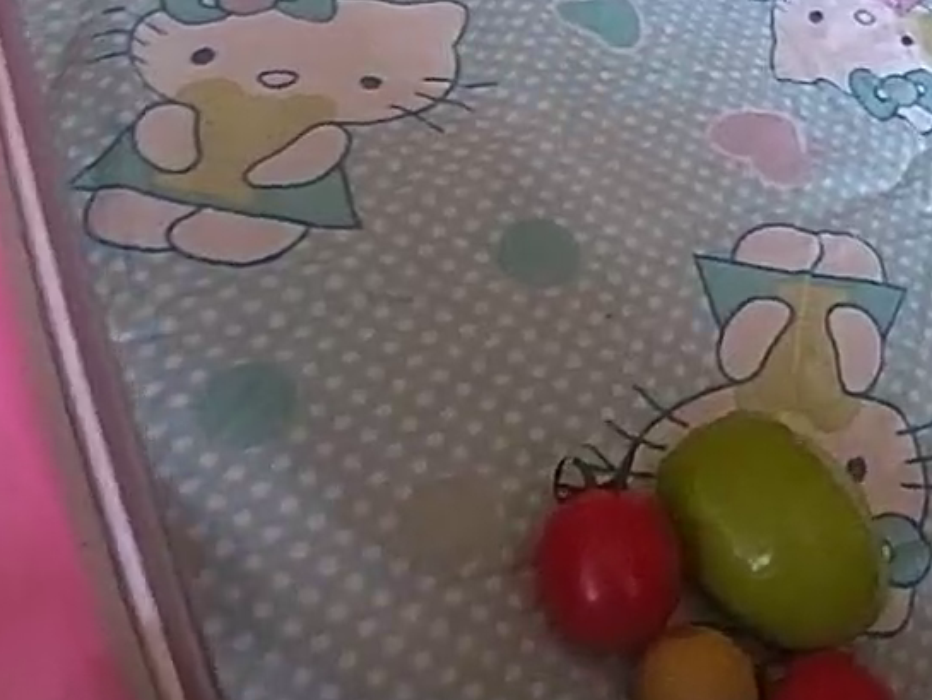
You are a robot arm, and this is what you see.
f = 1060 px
Of two statements, 'the green mango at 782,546 is left of the centre' and 'the green mango is right of the centre', which is true, the second or the first?
A) the second B) the first
A
If this image were rotated 180 degrees, on which side of the red cherry tomato at 602,570 would the green mango be, left or right?
A) right B) left
B
